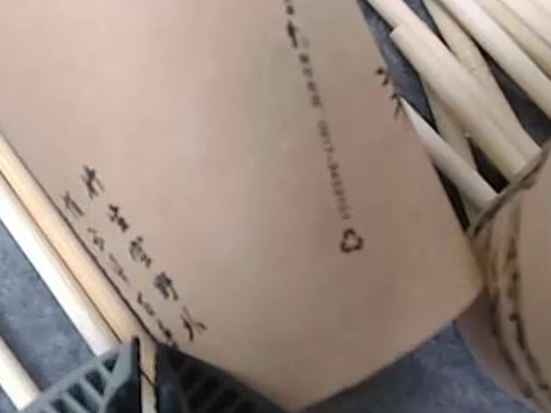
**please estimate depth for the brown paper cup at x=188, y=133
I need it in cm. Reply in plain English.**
10.4 cm from the camera.

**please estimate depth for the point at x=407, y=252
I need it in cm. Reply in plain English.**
11.5 cm from the camera.

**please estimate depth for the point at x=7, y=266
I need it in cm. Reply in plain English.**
14.9 cm from the camera.

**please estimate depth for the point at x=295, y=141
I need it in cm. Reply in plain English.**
10.8 cm from the camera.

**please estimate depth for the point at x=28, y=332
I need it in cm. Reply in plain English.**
14.6 cm from the camera.

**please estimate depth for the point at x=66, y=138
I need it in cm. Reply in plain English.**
11.1 cm from the camera.

